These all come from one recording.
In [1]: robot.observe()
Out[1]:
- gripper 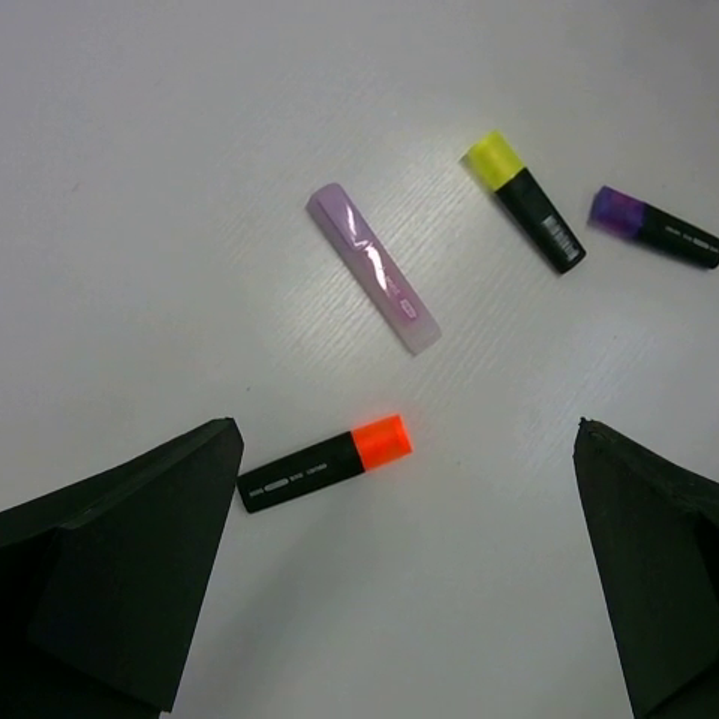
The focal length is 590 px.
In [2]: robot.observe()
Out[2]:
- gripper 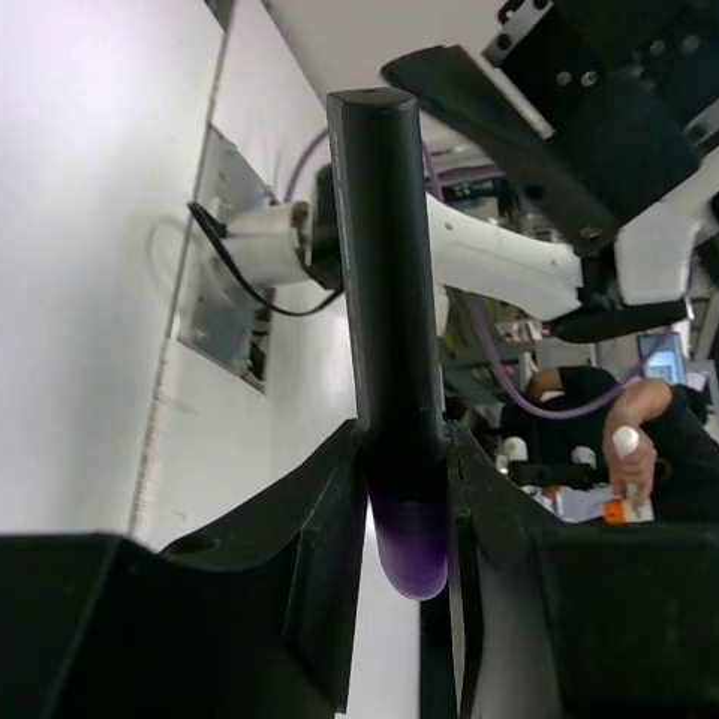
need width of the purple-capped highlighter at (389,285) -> 1.6 centimeters
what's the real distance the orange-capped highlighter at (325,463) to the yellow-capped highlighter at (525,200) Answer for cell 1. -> 21.2 centimeters
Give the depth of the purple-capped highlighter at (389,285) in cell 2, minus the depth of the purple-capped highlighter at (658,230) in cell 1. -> -30.7 centimeters
